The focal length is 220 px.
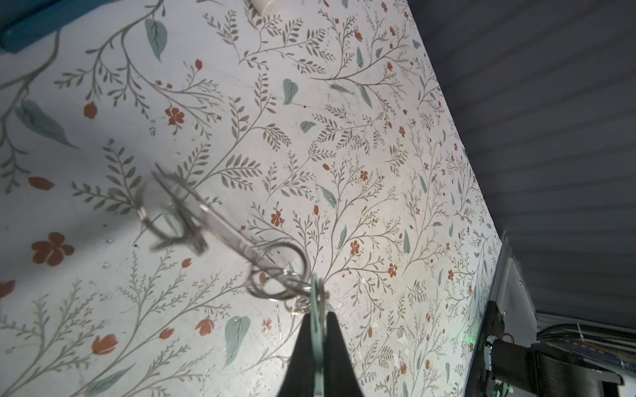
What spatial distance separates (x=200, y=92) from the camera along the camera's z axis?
18.9 cm

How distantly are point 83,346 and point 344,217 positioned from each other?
225 millimetres

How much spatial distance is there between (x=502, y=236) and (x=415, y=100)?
437mm

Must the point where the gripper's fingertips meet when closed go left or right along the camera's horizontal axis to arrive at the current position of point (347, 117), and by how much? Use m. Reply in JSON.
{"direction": "right", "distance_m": 0.039}

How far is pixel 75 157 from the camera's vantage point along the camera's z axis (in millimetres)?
140

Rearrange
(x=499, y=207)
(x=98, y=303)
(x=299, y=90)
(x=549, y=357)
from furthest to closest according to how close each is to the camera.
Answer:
(x=499, y=207) → (x=549, y=357) → (x=299, y=90) → (x=98, y=303)

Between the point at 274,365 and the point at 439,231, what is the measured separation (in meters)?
0.330

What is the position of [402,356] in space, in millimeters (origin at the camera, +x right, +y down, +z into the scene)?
(110, 193, 290)

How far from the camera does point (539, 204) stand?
515mm

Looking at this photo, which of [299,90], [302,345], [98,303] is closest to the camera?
[302,345]

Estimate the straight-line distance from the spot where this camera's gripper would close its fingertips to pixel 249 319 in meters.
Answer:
0.117

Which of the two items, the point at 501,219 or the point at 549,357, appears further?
the point at 501,219

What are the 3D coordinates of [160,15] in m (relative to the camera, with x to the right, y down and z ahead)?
(-0.127, -0.139, 0.180)

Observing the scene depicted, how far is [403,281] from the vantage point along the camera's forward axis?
0.315 meters

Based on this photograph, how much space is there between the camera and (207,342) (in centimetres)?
16.7

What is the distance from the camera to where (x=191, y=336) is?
0.162 metres

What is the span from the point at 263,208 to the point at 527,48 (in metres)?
0.551

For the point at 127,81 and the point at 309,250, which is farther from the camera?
the point at 309,250

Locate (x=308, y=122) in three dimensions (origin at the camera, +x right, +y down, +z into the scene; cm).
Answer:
(-1.0, -8.1, 25.5)

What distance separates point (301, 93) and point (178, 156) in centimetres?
14.6

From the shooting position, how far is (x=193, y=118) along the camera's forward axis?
18.3cm

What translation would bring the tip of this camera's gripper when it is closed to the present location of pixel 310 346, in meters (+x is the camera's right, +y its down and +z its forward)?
(-0.002, -0.005, -0.021)

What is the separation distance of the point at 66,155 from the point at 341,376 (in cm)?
19.3

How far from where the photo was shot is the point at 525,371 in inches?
14.07

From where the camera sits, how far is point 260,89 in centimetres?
22.4

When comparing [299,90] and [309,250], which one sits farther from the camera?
[299,90]

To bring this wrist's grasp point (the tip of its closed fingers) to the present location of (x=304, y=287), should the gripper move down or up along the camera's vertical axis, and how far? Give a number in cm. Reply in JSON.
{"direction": "down", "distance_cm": 3.2}
